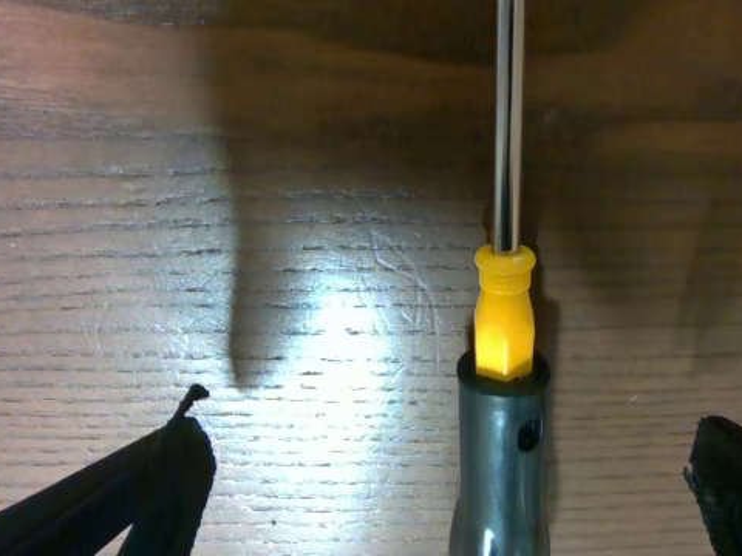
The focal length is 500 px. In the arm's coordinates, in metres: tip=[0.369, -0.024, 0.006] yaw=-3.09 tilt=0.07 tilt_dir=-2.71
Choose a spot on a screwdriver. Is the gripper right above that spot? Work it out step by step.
Screwdriver: pixel (504, 372)
Going straight down, the gripper lands at: (441, 400)
Error right in the image ≈ 0.011 m
Error up in the image ≈ 0.017 m
Image right, in the arm's axes = (cos(yaw), sin(yaw)) = (cos(-3.09), sin(-3.09)) = (-0.999, -0.052)
Image up, in the arm's axes = (-sin(yaw), cos(yaw)) = (0.052, -0.999)
Move = error right * image right + error up * image up = 0.011 * (-0.999, -0.052) + 0.017 * (0.052, -0.999) = (-0.010, -0.018) m
New position = tip + move = (0.369, -0.024) + (-0.010, -0.018) = (0.359, -0.042) m
Distance to move = sqrt((-0.010)^2 + (-0.018)^2) = 0.021 m
Lined up (within 0.02 m)? 0.021 >= 0.02, so no
